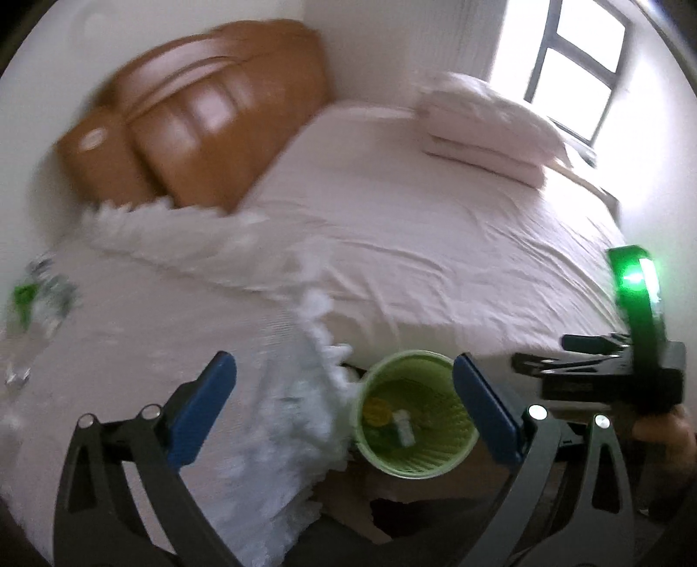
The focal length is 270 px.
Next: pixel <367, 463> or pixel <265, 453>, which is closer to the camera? Pixel <265, 453> is in front.
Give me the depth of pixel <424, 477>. It's 38.7 cm away.
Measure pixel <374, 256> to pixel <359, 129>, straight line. I get 79.3 cm.
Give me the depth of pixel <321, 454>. It's roughly 44.8 cm from the lens.
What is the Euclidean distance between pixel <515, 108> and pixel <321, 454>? Around 136.6 cm.
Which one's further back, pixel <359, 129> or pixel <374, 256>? Pixel <359, 129> lies farther out.
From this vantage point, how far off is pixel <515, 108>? Around 77.7 cm.
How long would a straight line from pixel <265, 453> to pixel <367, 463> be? Straight line: 74.8 cm.
